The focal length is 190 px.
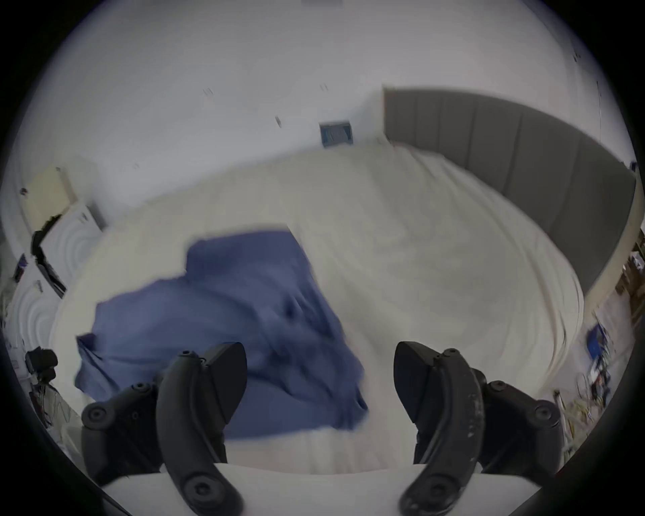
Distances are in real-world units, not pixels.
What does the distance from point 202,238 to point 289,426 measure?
42.7 cm

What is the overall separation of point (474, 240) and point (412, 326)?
22.6 centimetres

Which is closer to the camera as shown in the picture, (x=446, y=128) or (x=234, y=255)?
(x=234, y=255)

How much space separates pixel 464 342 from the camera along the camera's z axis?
0.609ft

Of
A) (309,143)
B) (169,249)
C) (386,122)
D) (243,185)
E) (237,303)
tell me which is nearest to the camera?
(237,303)

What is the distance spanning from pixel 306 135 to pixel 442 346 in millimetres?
1113

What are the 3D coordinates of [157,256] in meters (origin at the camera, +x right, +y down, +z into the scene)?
(-0.438, -0.006, 0.381)

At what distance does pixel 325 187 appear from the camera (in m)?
0.491

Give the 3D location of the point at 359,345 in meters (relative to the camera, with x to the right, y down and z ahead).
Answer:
(0.045, 0.106, 0.214)

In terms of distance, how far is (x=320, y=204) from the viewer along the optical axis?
1.419 feet

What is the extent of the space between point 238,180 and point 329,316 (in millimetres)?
694

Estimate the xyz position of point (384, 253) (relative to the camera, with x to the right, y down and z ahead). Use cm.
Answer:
(10.3, -0.9, 30.9)

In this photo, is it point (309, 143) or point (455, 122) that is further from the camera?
point (309, 143)

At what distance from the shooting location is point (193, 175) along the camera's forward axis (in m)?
0.910

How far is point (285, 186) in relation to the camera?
0.543 meters

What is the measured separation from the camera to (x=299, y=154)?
0.839m

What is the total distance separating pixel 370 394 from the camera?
17.2cm

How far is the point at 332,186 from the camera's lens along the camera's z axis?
1.611ft

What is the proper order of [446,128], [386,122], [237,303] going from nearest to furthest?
[237,303]
[446,128]
[386,122]

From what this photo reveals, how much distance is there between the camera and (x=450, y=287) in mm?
243

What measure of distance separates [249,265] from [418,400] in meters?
0.289

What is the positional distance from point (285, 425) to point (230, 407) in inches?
4.46

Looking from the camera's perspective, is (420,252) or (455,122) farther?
(455,122)
